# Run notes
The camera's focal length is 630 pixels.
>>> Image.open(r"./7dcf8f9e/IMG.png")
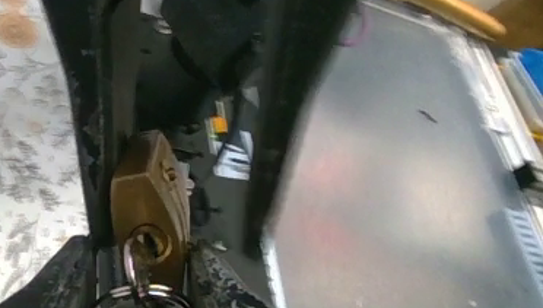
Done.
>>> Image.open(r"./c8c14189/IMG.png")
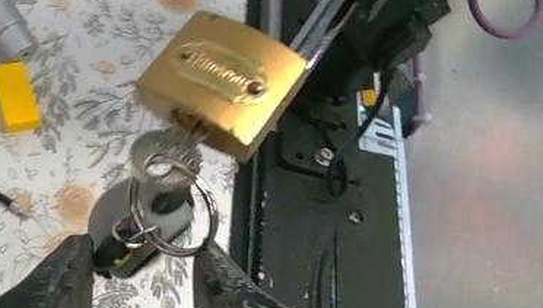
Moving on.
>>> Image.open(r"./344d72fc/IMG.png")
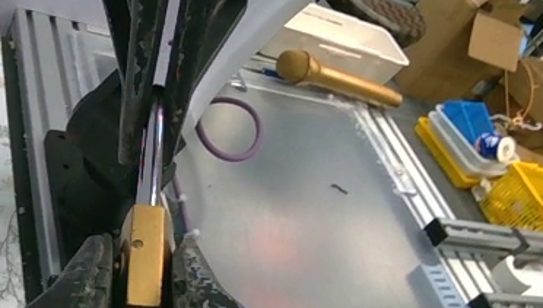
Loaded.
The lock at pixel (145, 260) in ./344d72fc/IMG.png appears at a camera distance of 126mm.
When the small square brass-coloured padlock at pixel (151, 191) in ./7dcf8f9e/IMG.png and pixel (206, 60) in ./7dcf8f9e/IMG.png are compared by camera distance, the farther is pixel (206, 60) in ./7dcf8f9e/IMG.png.
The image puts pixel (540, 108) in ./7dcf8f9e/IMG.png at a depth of 2813mm.
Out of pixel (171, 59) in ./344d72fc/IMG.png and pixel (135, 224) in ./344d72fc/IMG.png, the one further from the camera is pixel (171, 59) in ./344d72fc/IMG.png.
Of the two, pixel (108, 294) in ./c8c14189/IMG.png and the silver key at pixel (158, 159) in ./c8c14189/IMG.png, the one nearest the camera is the silver key at pixel (158, 159) in ./c8c14189/IMG.png.
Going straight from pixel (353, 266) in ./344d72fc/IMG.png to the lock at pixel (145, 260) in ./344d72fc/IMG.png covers 618mm.
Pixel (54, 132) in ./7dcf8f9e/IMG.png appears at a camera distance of 453mm.
